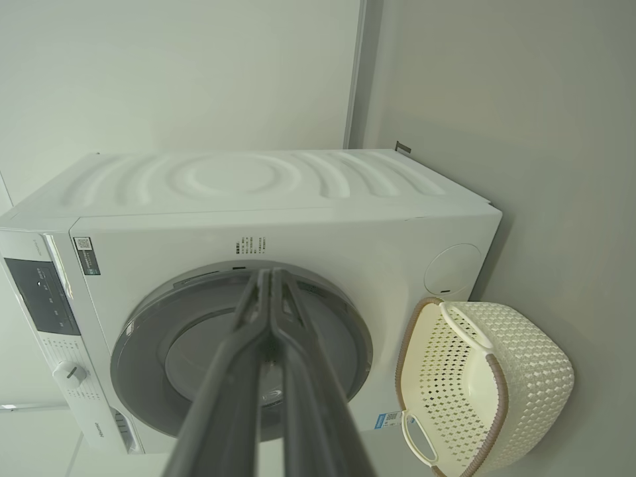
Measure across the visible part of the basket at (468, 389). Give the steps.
True size ≈ 29.3 cm
Endpoints: (396, 383), (566, 399)
Size in pixels = √((566 - 396)² + (399 - 383)²) = 171 px
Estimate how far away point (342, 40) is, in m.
0.93
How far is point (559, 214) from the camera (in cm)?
45.6
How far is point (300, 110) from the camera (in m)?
1.00
